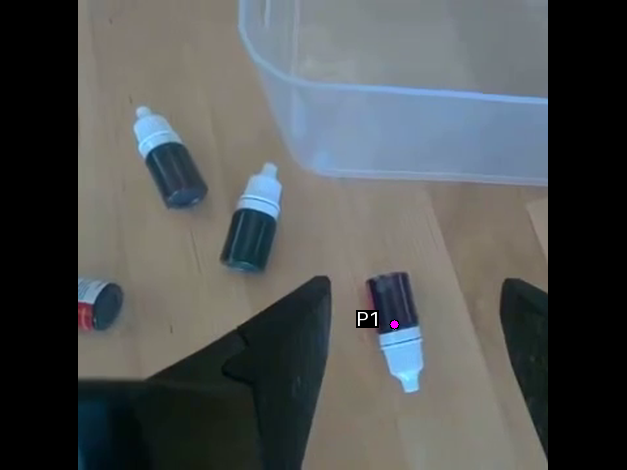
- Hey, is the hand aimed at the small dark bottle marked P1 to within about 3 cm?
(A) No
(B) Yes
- A
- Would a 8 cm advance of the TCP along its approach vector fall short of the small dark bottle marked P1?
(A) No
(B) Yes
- A
